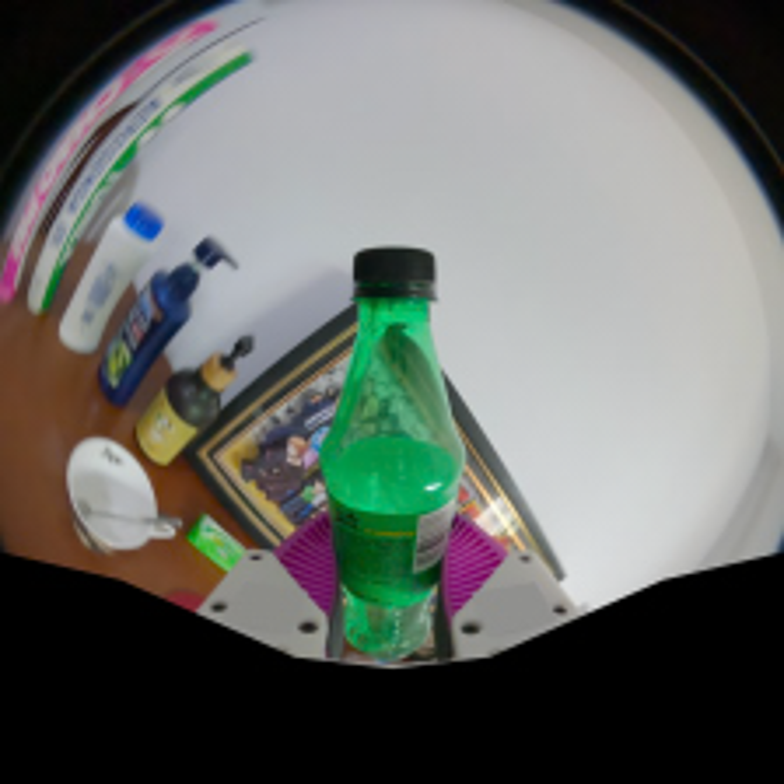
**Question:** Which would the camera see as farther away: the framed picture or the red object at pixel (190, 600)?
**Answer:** framed picture

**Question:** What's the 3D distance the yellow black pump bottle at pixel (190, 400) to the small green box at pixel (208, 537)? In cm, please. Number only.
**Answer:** 16.7

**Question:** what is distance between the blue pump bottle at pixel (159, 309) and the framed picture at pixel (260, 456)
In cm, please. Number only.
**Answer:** 22.7

